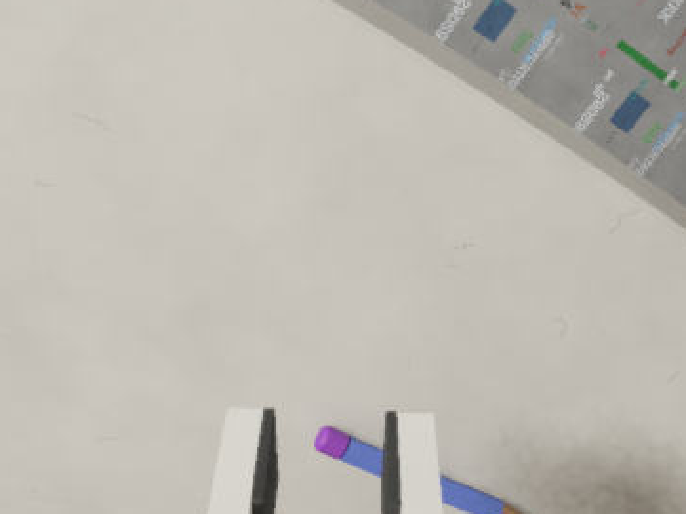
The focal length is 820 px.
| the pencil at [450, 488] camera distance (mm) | 272 |
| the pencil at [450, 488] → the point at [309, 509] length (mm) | 54 |
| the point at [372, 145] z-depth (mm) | 215 |
